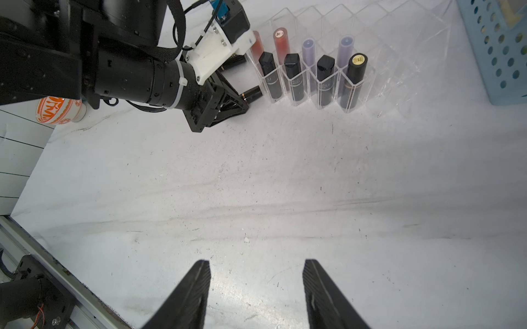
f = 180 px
Does the organizer @ [376, 30] appear on the left or right relative to the tool tip?
right
Forward distance along the gripper's pointing direction, fingertips to the organizer @ [376, 30], in millimeters?
295
